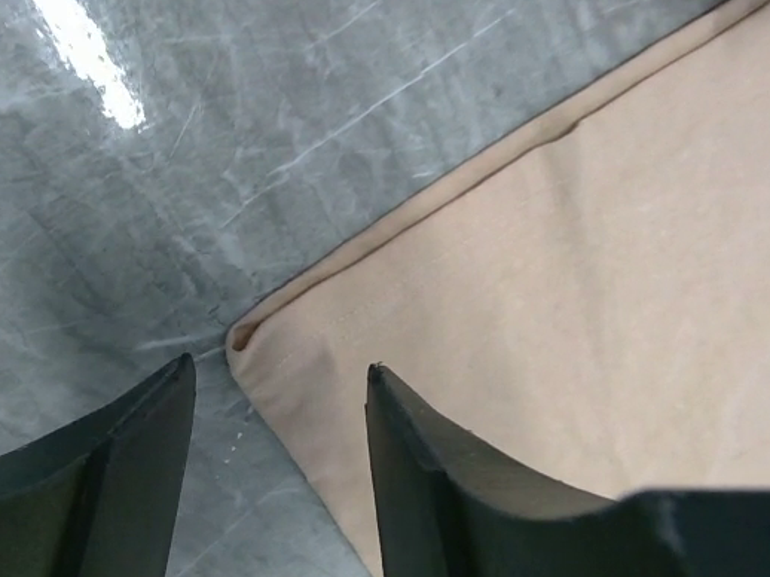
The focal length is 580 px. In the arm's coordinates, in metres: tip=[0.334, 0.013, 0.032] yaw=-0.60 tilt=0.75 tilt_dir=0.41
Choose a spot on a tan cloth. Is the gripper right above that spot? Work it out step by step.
Tan cloth: pixel (580, 308)
Spot straight below the gripper: (250, 350)
Gap right in the image ~ 0.131 m
Gap up in the image ~ -0.001 m
Image right, in the arm's axes = (cos(yaw), sin(yaw)) = (cos(-0.60), sin(-0.60)) = (0.825, -0.565)
Image up, in the arm's axes = (-sin(yaw), cos(yaw)) = (0.565, 0.825)
Move = gap right * image right + gap up * image up = 0.131 * (0.825, -0.565) + (-0.001) * (0.565, 0.825) = (0.108, -0.075) m
New position = tip + move = (0.334, 0.013) + (0.108, -0.075) = (0.442, -0.062) m
Length of the move = sqrt(0.108**2 + (-0.075)**2) = 0.131 m
Lined up (within 0.02 m)? 0.131 >= 0.02, so no
